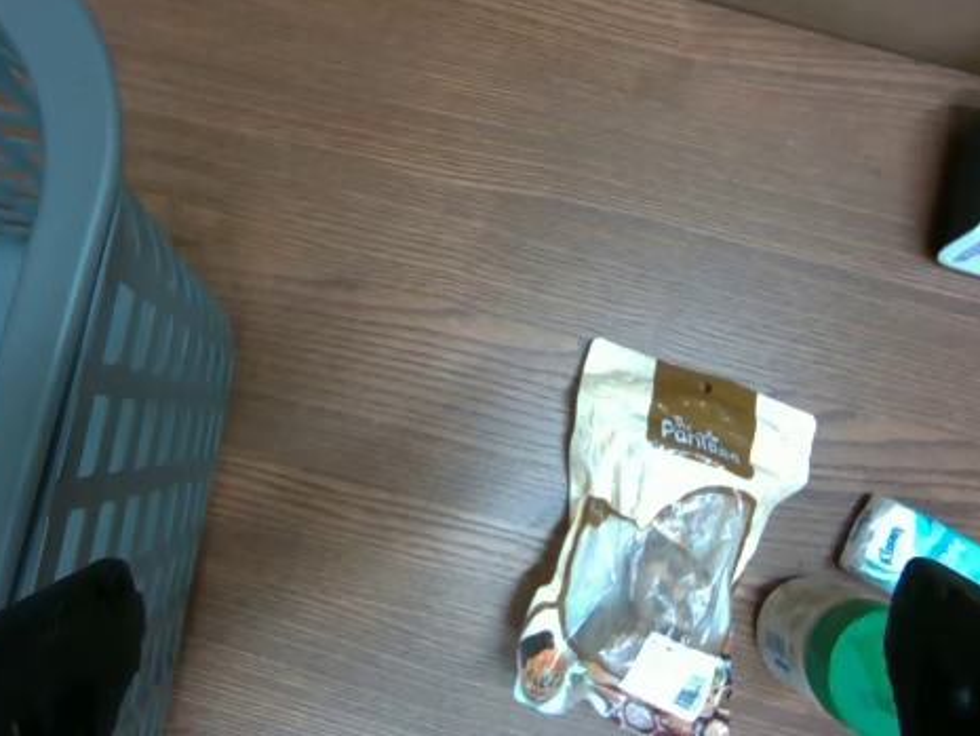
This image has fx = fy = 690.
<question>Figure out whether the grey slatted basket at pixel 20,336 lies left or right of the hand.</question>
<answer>left</answer>
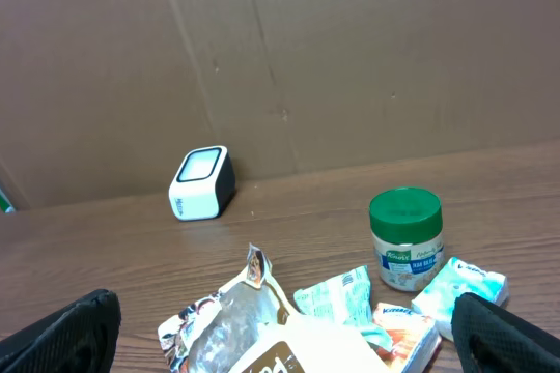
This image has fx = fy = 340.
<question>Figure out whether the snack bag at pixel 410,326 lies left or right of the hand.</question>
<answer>right</answer>
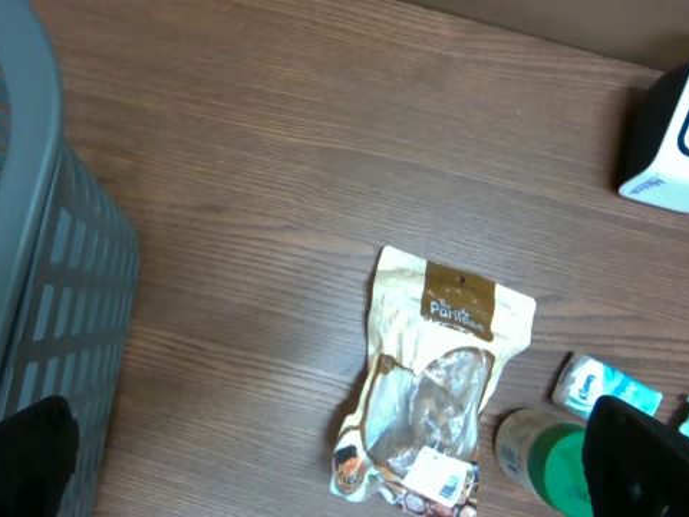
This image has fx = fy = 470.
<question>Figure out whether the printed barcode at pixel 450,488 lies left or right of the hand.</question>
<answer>right</answer>
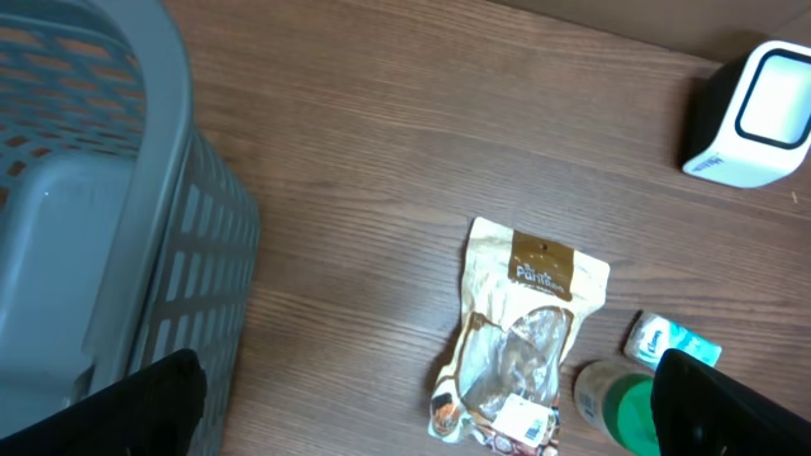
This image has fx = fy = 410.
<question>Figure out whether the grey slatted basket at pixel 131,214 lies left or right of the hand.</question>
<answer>left</answer>
